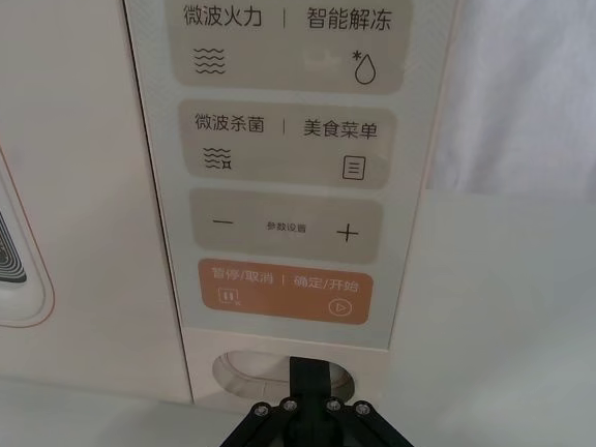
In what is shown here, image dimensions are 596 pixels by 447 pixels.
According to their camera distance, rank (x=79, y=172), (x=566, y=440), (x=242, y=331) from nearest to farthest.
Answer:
1. (x=79, y=172)
2. (x=242, y=331)
3. (x=566, y=440)

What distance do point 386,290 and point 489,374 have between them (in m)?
0.130

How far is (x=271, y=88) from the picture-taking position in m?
0.104

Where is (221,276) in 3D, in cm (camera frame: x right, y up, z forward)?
(-2.6, -1.8, 14.0)

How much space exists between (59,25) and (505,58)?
0.430m

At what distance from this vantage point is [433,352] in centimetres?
23.2

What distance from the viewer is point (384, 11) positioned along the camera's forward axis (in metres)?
0.092

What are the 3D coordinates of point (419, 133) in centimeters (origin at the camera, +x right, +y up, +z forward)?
(3.1, 2.3, 10.6)

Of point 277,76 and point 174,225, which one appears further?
point 174,225

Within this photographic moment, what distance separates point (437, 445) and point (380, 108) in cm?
16.1

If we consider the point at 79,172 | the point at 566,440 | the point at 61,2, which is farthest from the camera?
the point at 566,440

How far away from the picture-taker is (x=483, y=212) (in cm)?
36.6

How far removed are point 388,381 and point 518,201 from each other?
0.255m

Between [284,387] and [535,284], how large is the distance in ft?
0.682

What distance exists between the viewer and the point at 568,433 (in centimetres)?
19.5

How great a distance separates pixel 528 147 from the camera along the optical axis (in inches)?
17.90

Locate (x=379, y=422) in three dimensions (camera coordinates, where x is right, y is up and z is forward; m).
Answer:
(0.026, -0.064, 0.130)

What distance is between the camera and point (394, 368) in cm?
22.2

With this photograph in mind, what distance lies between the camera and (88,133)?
0.118 metres

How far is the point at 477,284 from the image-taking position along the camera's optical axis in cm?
28.4

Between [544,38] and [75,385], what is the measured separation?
482 mm

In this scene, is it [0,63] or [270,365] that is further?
[270,365]

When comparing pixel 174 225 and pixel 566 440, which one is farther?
pixel 566 440
